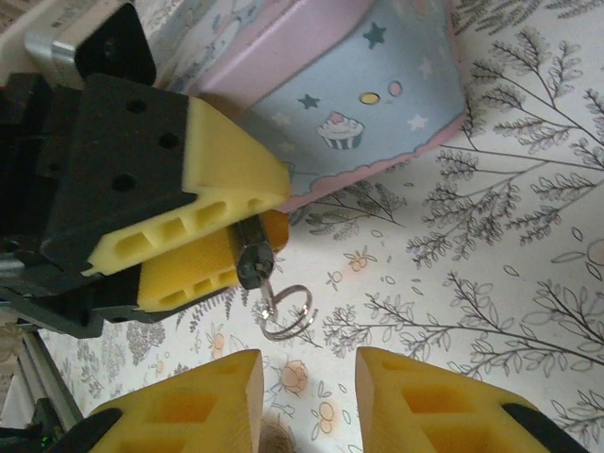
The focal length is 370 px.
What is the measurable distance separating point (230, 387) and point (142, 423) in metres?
0.017

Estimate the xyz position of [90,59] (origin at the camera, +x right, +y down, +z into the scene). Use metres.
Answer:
(-0.084, -0.065, 0.143)

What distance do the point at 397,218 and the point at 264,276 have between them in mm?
73

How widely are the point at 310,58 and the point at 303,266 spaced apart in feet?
0.404

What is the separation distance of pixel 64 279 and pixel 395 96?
0.367 feet

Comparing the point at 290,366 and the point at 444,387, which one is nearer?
the point at 444,387

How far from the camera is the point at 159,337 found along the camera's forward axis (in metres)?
0.301

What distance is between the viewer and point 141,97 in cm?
11.2

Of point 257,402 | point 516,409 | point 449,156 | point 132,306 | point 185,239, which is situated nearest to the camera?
point 516,409

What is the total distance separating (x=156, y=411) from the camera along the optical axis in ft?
0.213

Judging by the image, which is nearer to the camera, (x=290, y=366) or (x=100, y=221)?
(x=100, y=221)

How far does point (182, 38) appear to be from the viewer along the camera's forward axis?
180 mm

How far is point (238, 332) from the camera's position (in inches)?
9.18

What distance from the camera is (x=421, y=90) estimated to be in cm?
11.7

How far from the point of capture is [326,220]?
20.3 cm

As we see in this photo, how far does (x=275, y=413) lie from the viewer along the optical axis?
0.197 meters

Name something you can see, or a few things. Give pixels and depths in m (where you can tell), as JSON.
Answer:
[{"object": "key", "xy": [267, 291]}, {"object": "pale blue cartoon tin", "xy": [377, 95], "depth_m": 0.117}, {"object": "small dark padlock", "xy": [253, 261], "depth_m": 0.124}]

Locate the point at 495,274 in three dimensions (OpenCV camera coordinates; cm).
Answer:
(7.2, 1.8, 13.7)
